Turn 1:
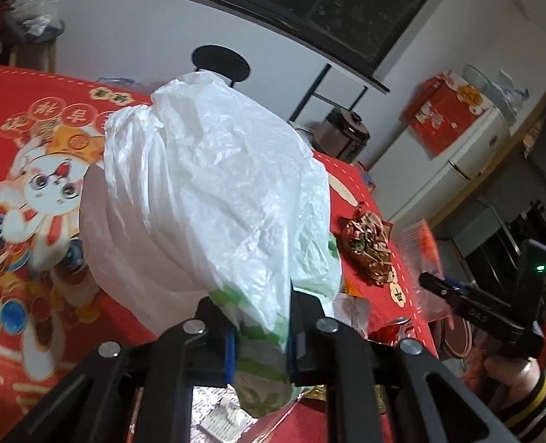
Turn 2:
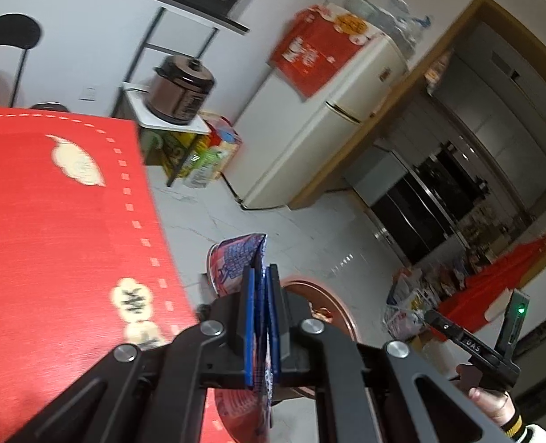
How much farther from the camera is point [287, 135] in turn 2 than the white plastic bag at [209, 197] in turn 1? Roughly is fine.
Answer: 5 ft
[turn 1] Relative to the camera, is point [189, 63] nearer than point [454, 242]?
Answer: yes
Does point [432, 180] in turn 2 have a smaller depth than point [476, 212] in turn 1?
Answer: no
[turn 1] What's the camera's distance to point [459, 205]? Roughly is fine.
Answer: 6 ft
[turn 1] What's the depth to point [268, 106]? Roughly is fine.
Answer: 5 ft
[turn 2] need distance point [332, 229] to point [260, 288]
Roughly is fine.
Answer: 8 ft
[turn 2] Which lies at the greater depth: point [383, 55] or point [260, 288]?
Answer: point [383, 55]
